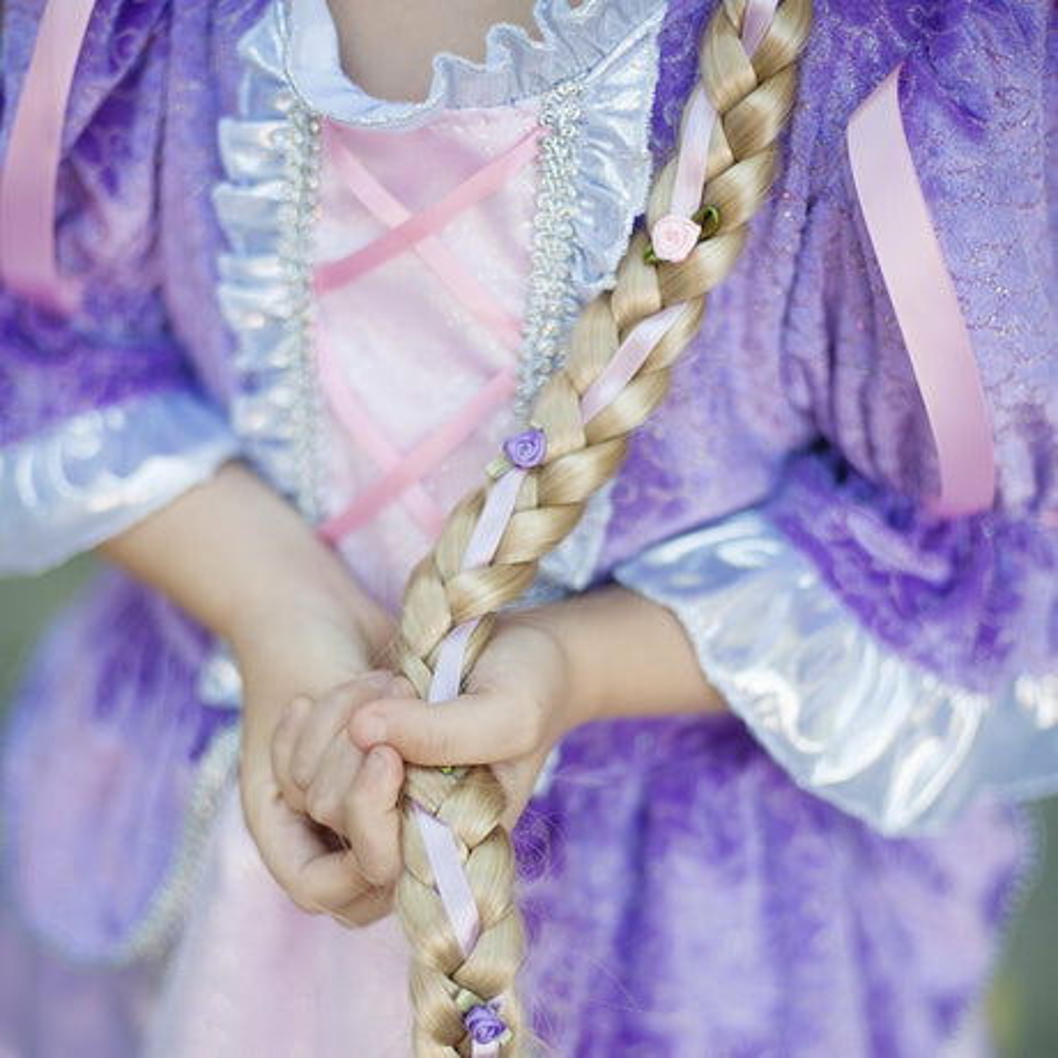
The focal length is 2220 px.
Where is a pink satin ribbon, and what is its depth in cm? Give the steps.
Position in the image: (923, 302)
Edge pixels: (872, 95), (978, 509)
Apparent span = sqrt((978 - 872)^2 + (509 - 95)^2) = 427 px
Actual span: about 13.4 cm
Depth = focal length * actual span / apparent span = 2220 * 13.4 / 427 = 69.7 cm
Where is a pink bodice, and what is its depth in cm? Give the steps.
Position in the image: (419, 323)
Edge pixels: (382, 599), (451, 111)
Apparent span = sqrt((451 - 382)^2 + (599 - 111)^2) = 493 px
Actual span: about 16.9 cm
Depth = focal length * actual span / apparent span = 2220 * 16.9 / 493 = 76.1 cm
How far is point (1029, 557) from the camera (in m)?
0.754
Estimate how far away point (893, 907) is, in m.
0.827
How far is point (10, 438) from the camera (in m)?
0.806
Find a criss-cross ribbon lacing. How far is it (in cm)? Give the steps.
Position in the image: (456, 284)
Edge pixels: (428, 205), (428, 537)
Apparent span = 537 - 205 = 332 px
Actual span: about 11.3 cm
Depth = focal length * actual span / apparent span = 2220 * 11.3 / 332 = 75.6 cm
